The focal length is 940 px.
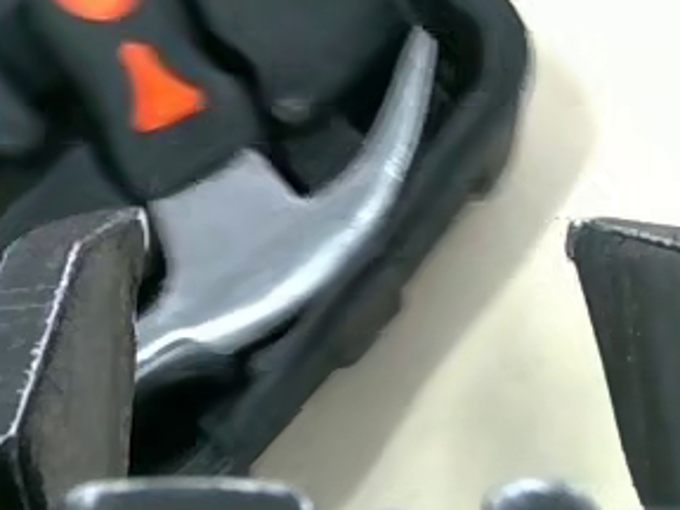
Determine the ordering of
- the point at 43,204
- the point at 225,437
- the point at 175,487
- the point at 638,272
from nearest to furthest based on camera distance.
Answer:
the point at 175,487, the point at 638,272, the point at 225,437, the point at 43,204

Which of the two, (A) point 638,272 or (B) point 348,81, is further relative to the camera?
(B) point 348,81

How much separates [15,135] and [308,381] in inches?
3.17

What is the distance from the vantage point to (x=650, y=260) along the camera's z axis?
0.288ft

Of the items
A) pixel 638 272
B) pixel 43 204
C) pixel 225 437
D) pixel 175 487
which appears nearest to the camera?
pixel 175 487

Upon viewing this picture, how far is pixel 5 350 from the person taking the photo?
0.217 ft

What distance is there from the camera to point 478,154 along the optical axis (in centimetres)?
17.7

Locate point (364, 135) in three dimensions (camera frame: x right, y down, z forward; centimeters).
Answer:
(0.5, -2.4, 18.6)

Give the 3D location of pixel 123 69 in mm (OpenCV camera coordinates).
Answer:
(-44, -38, 189)

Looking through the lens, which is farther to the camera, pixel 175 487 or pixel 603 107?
pixel 603 107

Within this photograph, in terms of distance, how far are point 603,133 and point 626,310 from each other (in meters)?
0.111

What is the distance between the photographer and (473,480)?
0.555 ft

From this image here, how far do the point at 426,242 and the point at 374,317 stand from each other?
0.057ft

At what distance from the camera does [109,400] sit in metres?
0.083

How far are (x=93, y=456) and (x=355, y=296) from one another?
95 millimetres

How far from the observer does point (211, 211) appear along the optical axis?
0.174 meters

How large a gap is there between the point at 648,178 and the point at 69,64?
0.399ft

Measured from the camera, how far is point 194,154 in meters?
0.180

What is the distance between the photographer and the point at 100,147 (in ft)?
0.609

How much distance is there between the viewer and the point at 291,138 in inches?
7.27

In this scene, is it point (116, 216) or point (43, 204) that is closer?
point (116, 216)

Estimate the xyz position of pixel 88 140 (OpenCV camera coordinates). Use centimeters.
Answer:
(-5.1, -2.4, 18.8)
